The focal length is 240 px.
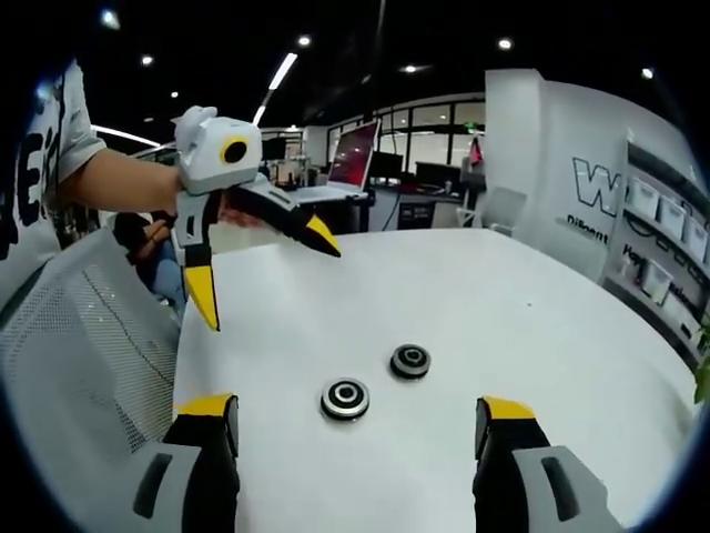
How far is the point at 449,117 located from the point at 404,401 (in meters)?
4.138

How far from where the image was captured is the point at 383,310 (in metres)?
0.347

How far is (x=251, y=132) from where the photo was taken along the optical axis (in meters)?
0.163

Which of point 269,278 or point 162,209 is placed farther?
point 269,278

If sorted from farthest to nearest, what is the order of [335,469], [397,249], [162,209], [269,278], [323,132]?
[323,132]
[397,249]
[269,278]
[162,209]
[335,469]

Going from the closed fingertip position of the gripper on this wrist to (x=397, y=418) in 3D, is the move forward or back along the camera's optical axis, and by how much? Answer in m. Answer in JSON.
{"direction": "forward", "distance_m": 0.064}

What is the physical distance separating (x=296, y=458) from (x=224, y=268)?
414 millimetres

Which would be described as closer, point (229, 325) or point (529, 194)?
point (229, 325)

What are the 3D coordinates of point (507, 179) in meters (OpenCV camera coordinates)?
(1.511, -1.038, 1.846)

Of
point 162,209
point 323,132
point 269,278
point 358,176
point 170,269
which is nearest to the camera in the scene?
point 162,209

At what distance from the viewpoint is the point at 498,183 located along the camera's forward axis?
1.943 m

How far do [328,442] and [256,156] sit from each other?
264mm

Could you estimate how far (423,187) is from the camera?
2.457 metres

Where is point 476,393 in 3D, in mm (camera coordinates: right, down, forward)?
(130, 121, 213)

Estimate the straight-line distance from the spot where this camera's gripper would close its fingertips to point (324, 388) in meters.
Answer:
0.086

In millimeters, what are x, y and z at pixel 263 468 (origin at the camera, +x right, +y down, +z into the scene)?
(-74, 147, 132)

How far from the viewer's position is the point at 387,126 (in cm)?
408.5

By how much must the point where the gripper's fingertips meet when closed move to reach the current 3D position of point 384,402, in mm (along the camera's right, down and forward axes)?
(22, 54, 80)

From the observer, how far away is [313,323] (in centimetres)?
30.7

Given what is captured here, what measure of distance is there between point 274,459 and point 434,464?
13.1 cm

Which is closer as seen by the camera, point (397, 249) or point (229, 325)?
point (229, 325)

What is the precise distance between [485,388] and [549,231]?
2244 mm

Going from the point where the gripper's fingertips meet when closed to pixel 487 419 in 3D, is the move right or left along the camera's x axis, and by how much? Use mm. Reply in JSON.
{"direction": "right", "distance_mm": 55}

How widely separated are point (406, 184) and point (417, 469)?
8.721 feet

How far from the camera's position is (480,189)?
2.142 metres

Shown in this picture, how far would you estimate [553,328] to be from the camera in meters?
0.322

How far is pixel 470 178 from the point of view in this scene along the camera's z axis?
2.188 metres
